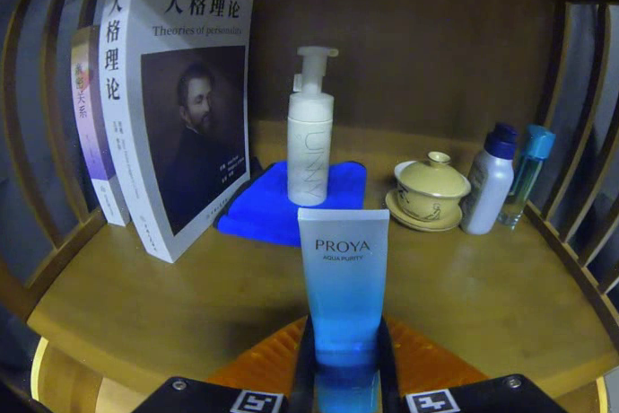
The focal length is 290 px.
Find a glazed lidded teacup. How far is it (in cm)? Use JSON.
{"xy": [429, 189], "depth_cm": 26.8}
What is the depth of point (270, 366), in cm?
8.8
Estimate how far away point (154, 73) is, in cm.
15.2
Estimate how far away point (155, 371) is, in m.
0.130
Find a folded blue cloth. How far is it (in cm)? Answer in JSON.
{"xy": [266, 206], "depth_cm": 27.8}
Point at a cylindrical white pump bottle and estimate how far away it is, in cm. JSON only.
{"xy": [309, 129], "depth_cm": 25.7}
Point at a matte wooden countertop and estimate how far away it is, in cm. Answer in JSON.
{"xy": [140, 309], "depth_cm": 17.3}
